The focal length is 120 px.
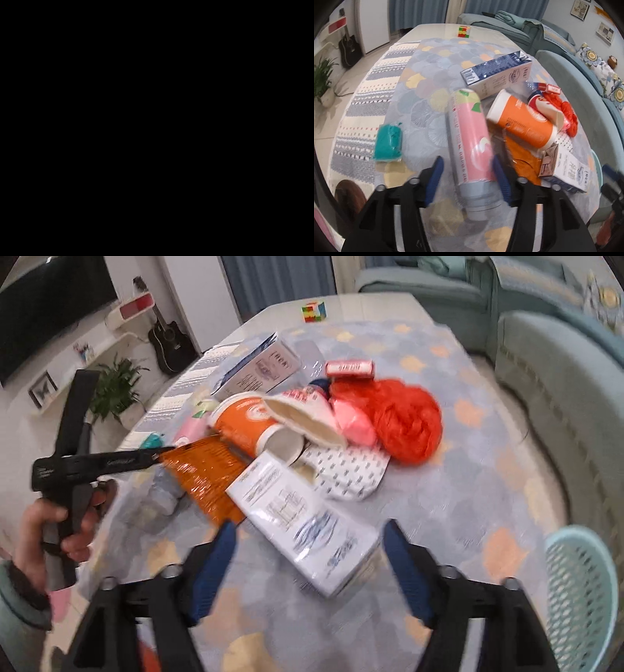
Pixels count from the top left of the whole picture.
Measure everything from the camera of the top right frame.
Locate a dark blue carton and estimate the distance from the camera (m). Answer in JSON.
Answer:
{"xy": [498, 75], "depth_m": 0.179}

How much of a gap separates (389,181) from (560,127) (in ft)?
0.951

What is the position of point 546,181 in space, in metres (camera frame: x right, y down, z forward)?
(0.131, 0.091, 0.156)

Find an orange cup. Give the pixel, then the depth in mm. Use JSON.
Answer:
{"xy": [524, 124], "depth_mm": 159}

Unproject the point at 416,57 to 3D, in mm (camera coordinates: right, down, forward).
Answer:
(-157, -211, 286)

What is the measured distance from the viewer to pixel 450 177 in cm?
14.7

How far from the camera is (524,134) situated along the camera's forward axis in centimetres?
16.2

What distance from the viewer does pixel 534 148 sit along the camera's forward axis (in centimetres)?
18.7

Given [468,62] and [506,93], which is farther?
[468,62]

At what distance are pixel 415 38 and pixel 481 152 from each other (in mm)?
583

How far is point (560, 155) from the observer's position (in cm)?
14.3

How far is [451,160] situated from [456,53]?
0.325m

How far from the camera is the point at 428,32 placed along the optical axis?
47.1 centimetres

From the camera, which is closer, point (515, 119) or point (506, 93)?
point (515, 119)

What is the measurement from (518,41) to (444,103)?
1289mm

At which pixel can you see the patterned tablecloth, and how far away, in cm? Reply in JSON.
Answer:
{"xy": [434, 64], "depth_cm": 27.4}

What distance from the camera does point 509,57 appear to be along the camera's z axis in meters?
0.182

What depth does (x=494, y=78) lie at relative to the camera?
181mm

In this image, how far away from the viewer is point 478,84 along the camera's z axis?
17.9 cm

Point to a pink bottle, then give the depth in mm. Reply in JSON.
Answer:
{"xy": [471, 139], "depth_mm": 128}

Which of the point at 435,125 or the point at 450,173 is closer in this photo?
the point at 450,173
